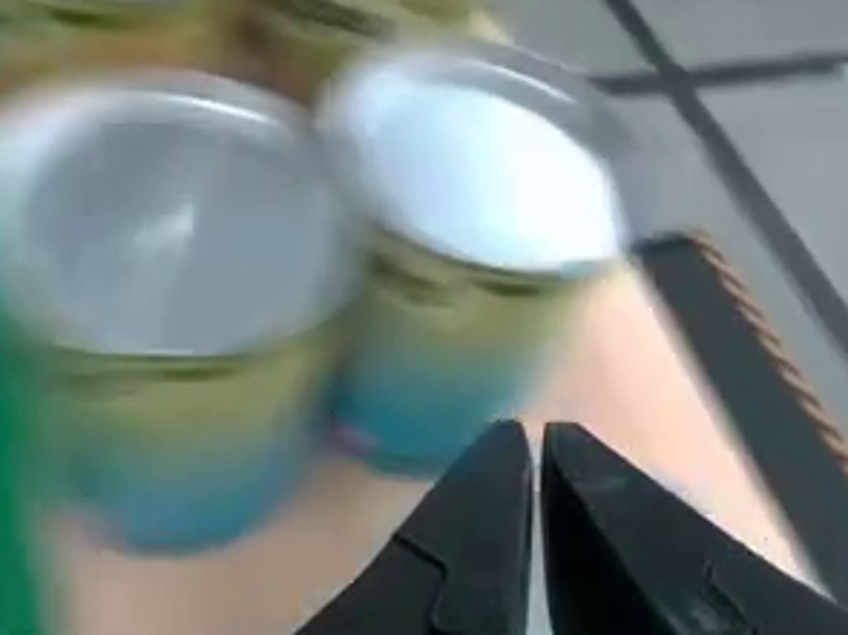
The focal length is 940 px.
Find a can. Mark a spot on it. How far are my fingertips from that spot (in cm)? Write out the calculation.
Where the fingertips would meet: pixel (552, 474), depth ~ 10.9 cm
Can: pixel (139, 208), depth ~ 16.6 cm
Ahead = object depth - fingertip depth = 16.6 - 10.9 = 5.7 cm
Right of the fingertips ~ -6.8 cm
Down from the fingertips ~ -3.7 cm
Straight-line distance = sqrt(ahead**2 + right**2 + down**2) = sqrt(5.7**2 + (-6.8)**2 + (-3.7)**2) = 9.6 cm
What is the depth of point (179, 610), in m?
0.22
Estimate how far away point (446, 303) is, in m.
0.19
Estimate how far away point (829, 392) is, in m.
1.59
